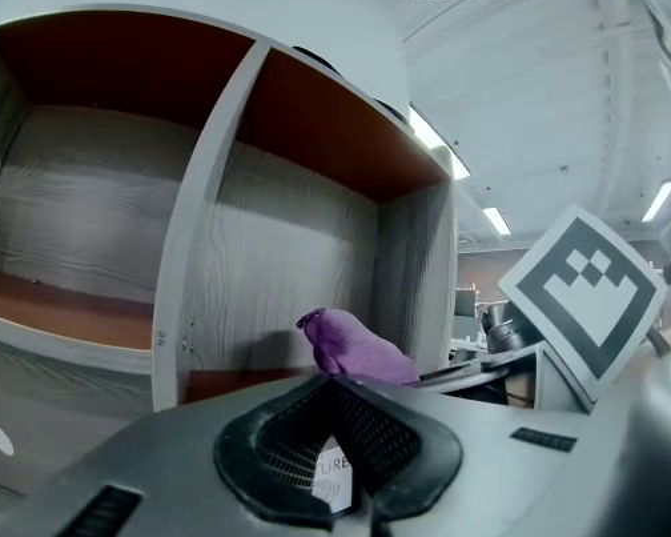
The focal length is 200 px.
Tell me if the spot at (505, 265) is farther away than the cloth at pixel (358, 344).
yes
